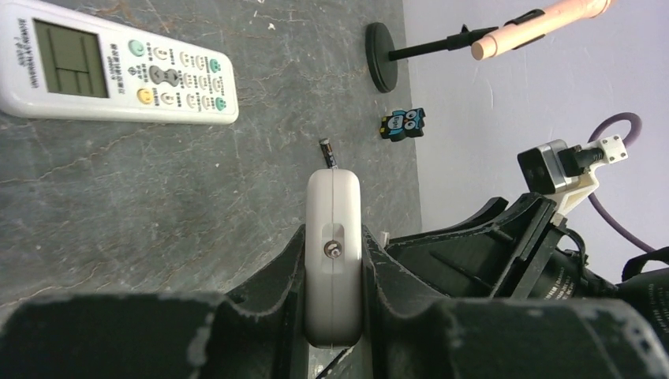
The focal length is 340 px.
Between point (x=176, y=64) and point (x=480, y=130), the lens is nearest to point (x=176, y=64).
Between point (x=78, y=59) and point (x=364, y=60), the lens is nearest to point (x=78, y=59).
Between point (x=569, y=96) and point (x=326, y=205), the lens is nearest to point (x=326, y=205).
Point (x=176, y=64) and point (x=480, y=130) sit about 698 mm from each other.
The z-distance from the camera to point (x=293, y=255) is 109 mm.
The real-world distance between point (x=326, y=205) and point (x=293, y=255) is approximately 21 mm.
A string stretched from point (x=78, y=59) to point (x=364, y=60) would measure 430 mm.
